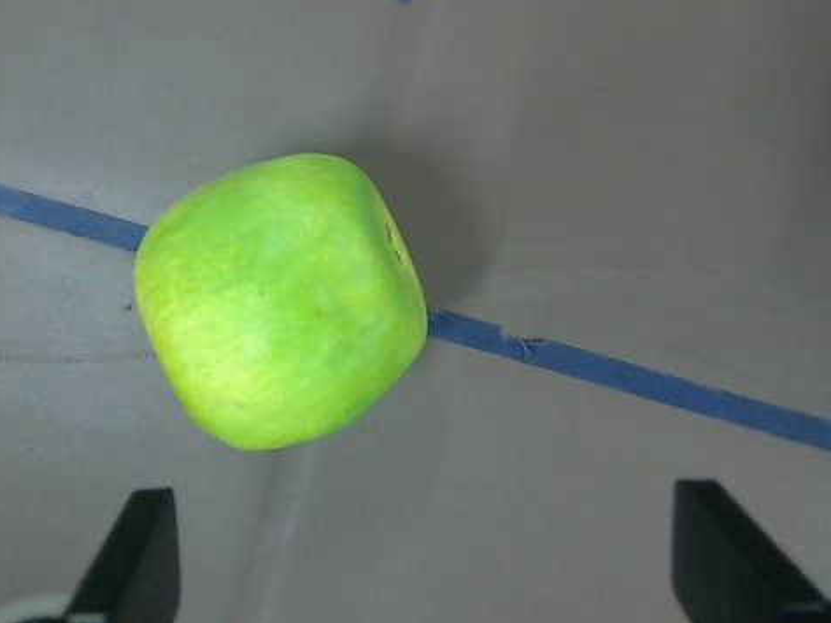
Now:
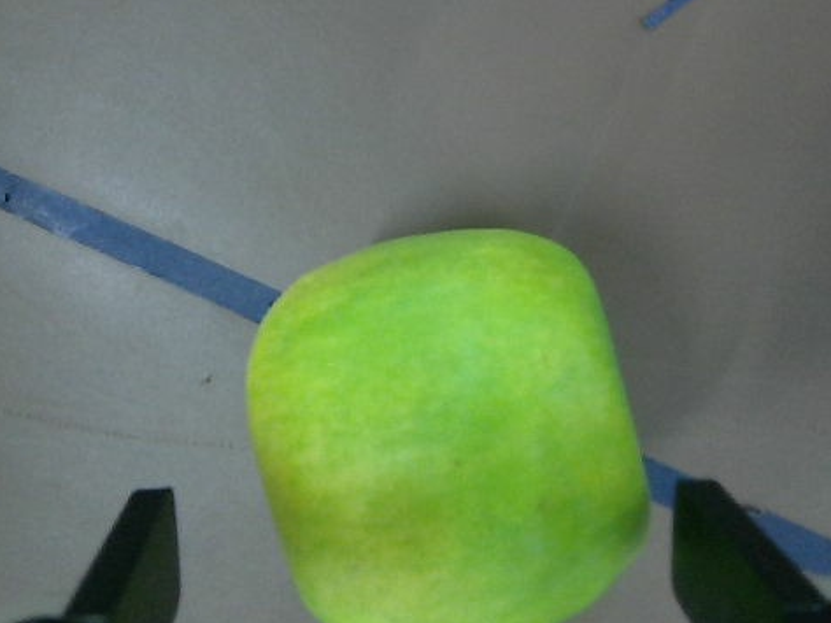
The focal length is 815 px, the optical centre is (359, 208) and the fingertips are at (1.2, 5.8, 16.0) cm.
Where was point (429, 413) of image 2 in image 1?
[240, 266]
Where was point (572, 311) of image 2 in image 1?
[333, 192]
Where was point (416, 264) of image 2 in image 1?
[235, 179]
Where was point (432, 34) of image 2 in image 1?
[253, 26]
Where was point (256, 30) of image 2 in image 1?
[126, 42]
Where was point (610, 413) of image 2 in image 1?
[361, 251]
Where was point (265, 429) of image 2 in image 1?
[144, 300]
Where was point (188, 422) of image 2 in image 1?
[118, 342]
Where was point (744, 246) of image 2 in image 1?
[498, 149]
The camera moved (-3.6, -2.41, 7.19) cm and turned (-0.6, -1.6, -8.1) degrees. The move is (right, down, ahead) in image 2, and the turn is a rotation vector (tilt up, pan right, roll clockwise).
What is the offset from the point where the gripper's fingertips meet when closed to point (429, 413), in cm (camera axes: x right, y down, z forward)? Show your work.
In image 1: (240, 266)
Lens distortion: small
Corrected for the turn = (240, 266) rotated by (0.6, 1.6, 8.1) degrees = (257, 242)
Shift in x = 257 - 429 = -172 px
Pixels from centre = 257 - 359 = -102 px
Depth = (focal length * move right - pixels from centre * move ahead) / shift = (815 * (-3.6) - (-102) * 7.19) / (-172) = (-2934 - (-733.38)) / (-172) = -2200.62 / (-172) = 12.8 cm
Right of the camera = (x - centre x) * depth / focal length = (429 - 359) * 12.8 / 815 = 1.1 cm
Down from the camera = (y - centre y) * depth / focal length = (413 - 208) * 12.8 / 815 = 3.2 cm
Offset = (right, down, depth) - fingertips = (1.1, 3.2, 12.8) - (1.2, 5.8, 16.0) = (-0.1, -2.6, -3.2) cm
Between the fingers? no
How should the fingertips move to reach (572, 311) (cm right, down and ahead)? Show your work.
In image 1: (333, 192)
Lens distortion: small
Corrected for the turn = (333, 192) rotated by (0.6, 1.6, 8.1) degrees = (359, 182)
Shift in x = 359 - 572 = -213 px
Pixels from centre = 359 - 359 = 0 px
Depth = (focal length * move right - pixels from centre * move ahead) / shift = (815 * (-3.6) - 0 * 7.19) / (-213) = (-2934 - 0) / (-213) = -2934 / (-213) = 13.8 cm
Right of the camera = (x - centre x) * depth / focal length = (572 - 359) * 13.8 / 815 = 3.6 cm
Down from the camera = (y - centre y) * depth / focal length = (311 - 208) * 13.8 / 815 = 1.7 cm
Offset = (right, down, depth) - fingertips = (3.6, 1.7, 13.8) - (1.2, 5.8, 16.0) = (2.4, -4.1, -2.2) cm
Between the fingers? no
